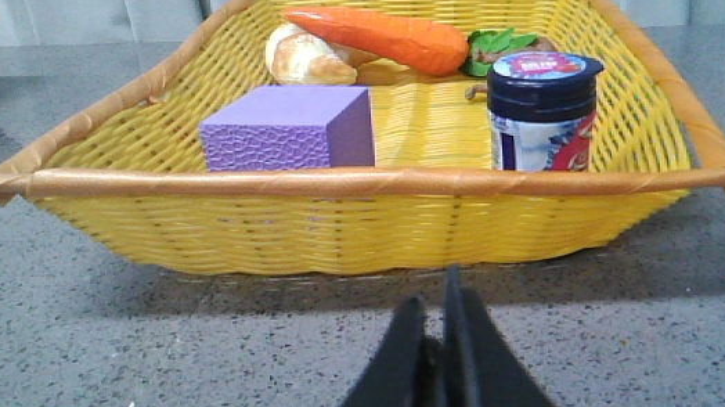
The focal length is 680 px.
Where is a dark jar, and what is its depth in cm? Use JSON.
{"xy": [543, 111], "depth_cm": 28.0}
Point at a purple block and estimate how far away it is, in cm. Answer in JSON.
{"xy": [287, 130], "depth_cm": 29.1}
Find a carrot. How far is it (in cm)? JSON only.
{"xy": [383, 42], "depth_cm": 50.9}
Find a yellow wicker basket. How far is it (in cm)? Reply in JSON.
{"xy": [378, 209], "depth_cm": 25.9}
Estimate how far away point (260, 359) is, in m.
0.259
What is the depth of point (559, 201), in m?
0.260
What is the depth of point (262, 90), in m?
0.342
